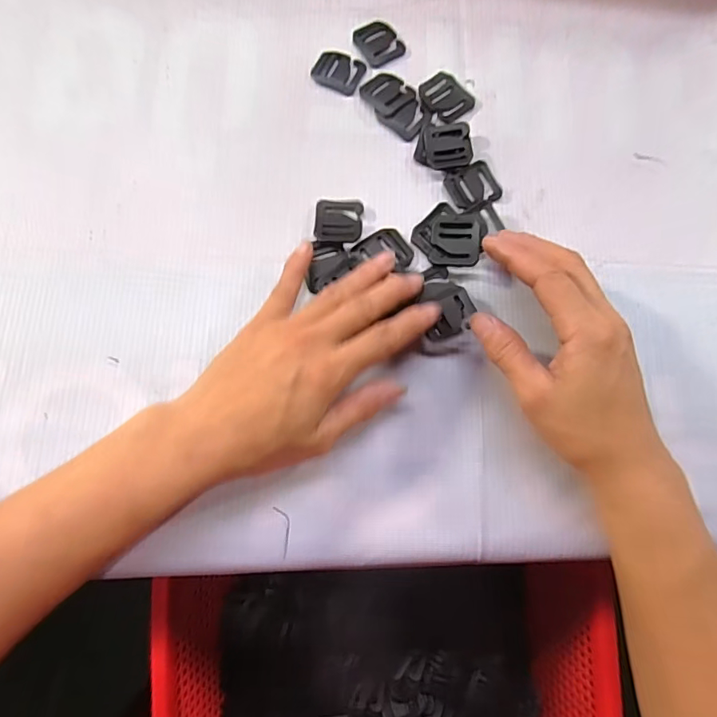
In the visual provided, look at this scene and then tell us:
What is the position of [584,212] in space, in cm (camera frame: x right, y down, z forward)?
(15.3, -9.9, 32.4)

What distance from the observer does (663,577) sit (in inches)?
9.06

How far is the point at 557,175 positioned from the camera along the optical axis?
33.1cm

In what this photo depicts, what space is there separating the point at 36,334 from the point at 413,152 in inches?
10.67

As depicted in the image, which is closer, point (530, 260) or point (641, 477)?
point (641, 477)

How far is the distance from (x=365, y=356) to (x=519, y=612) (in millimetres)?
284

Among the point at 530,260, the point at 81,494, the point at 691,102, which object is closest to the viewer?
the point at 81,494

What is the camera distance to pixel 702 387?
0.294 metres

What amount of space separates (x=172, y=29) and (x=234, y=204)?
156 millimetres

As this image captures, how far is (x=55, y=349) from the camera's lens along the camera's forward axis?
0.293 m

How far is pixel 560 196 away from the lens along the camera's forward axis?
0.327 m

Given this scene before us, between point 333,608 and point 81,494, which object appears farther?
point 333,608

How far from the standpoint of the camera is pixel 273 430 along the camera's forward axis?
0.777 feet

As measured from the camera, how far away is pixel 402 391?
0.273 metres

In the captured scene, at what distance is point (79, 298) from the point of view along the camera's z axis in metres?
0.302

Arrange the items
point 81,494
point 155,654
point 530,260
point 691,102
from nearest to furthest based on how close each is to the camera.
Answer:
point 81,494
point 530,260
point 155,654
point 691,102

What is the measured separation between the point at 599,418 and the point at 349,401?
12.6cm

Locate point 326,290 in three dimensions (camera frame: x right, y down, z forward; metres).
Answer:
(-0.018, -0.039, 0.274)

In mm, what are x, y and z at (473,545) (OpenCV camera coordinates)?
(64, 105, 269)

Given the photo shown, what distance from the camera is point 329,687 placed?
1.236 feet

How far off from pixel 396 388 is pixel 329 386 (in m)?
0.046

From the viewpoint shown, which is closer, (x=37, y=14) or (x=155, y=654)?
(x=155, y=654)

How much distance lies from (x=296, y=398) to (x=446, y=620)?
0.886 feet
